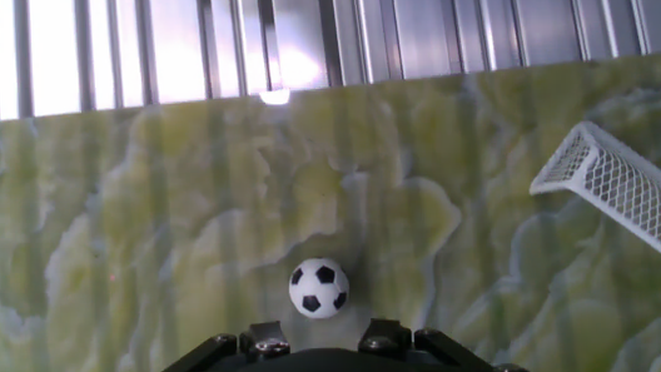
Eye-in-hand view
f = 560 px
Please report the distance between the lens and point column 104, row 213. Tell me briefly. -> Its depth is about 35.7 cm.
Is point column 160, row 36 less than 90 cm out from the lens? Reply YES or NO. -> YES
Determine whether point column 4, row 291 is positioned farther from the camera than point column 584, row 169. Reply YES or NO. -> YES
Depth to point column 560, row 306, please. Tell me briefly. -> Its depth is about 35.1 cm.
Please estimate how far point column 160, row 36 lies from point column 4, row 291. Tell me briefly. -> My estimate is 18.6 cm.
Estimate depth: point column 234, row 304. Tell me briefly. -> Point column 234, row 304 sits about 35.2 cm away.
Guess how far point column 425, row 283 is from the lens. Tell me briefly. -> 35.2 cm from the camera.
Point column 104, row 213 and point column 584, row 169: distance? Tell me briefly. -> About 28.2 cm apart.
